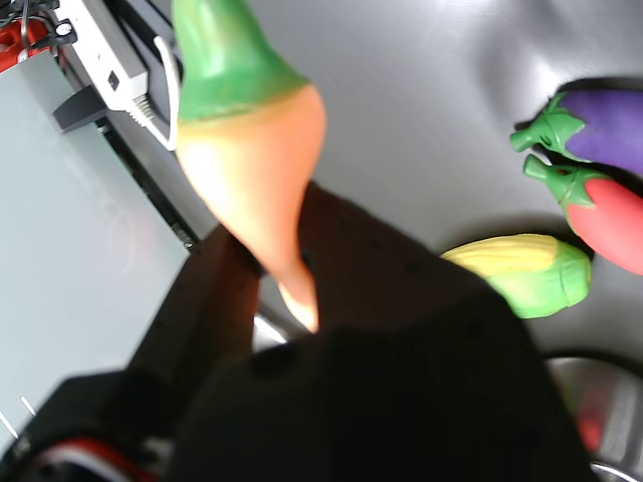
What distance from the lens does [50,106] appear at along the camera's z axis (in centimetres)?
49.8

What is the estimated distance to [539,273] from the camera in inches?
8.32

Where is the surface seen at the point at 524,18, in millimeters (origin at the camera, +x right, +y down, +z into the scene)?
(109, -115, 171)

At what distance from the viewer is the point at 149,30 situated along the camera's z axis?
347mm

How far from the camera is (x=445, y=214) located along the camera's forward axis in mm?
272

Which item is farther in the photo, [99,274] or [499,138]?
[99,274]

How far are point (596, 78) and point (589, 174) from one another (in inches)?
2.00

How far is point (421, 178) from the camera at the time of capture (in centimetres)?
27.0

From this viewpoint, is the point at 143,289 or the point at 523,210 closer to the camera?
the point at 523,210

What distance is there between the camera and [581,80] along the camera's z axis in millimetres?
170

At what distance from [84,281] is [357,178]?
38.2cm

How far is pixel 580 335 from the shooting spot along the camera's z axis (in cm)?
25.0

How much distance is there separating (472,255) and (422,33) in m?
0.133

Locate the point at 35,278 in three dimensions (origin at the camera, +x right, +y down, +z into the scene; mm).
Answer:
(-349, 44, 454)

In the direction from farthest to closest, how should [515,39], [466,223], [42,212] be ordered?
[42,212], [466,223], [515,39]

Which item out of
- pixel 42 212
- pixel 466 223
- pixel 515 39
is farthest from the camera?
pixel 42 212

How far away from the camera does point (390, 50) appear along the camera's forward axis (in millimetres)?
231

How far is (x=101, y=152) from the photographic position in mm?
523

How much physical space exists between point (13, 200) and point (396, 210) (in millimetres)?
477

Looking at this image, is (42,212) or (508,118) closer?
(508,118)

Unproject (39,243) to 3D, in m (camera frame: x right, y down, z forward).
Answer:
(-0.349, -0.001, 0.465)

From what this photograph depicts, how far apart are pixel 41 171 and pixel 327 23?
0.438 m

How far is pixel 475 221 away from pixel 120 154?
45.3 centimetres
